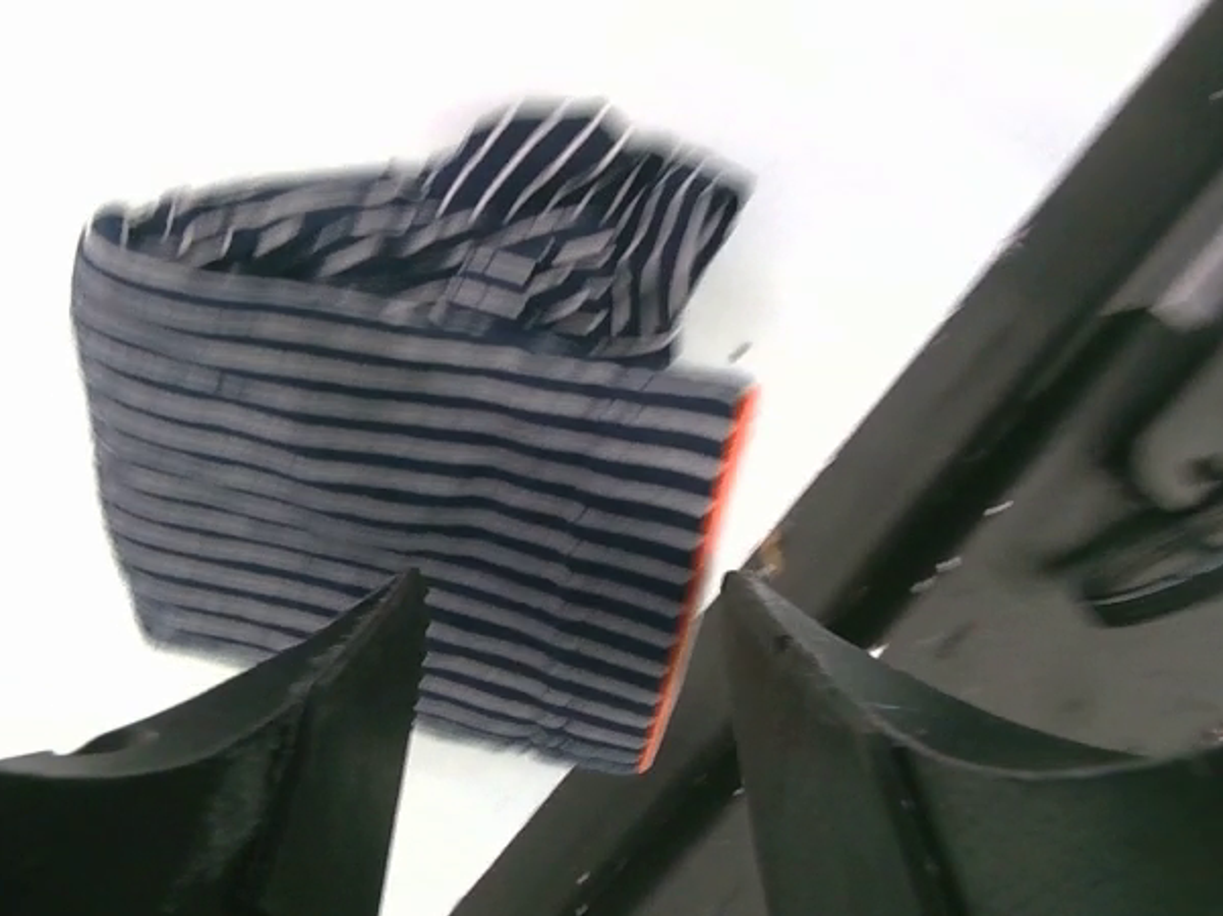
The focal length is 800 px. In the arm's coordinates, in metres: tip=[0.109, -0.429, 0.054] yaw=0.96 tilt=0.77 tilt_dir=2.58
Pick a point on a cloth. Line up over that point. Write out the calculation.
Cloth: pixel (363, 375)
Spot straight below the gripper: (572, 584)
Gap right in the image ~ -0.039 m
Gap up in the image ~ 0.040 m
Image right, in the arm's axes = (cos(yaw), sin(yaw)) = (cos(0.96), sin(0.96)) = (0.574, 0.819)
Image up, in the arm's axes = (-sin(yaw), cos(yaw)) = (-0.819, 0.574)
Move = gap right * image right + gap up * image up = -0.039 * (0.574, 0.819) + 0.040 * (-0.819, 0.574) = (-0.055, -0.009) m
Target = tip + move = (0.109, -0.429) + (-0.055, -0.009) = (0.054, -0.438) m
Distance to move = sqrt((-0.055)**2 + (-0.009)**2) = 0.056 m
Lined up before moving (within 0.02 m)? 0.056 >= 0.02, so no
